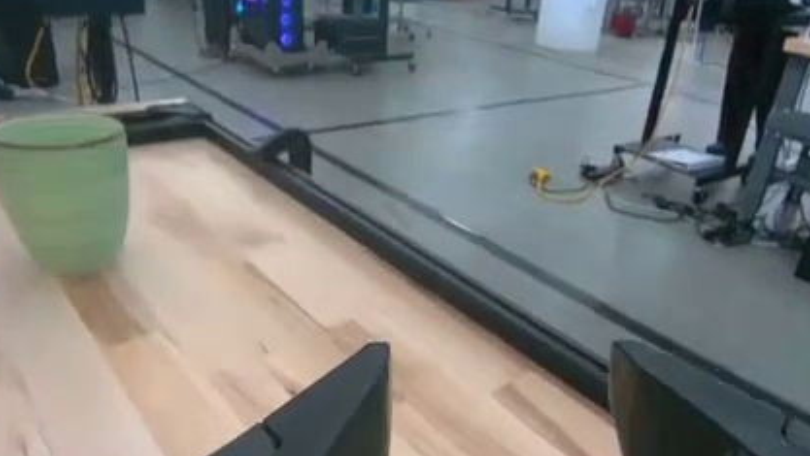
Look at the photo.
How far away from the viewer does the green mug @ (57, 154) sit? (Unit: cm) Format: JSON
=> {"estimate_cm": 41.8}
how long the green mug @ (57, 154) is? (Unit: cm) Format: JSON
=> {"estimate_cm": 12.3}
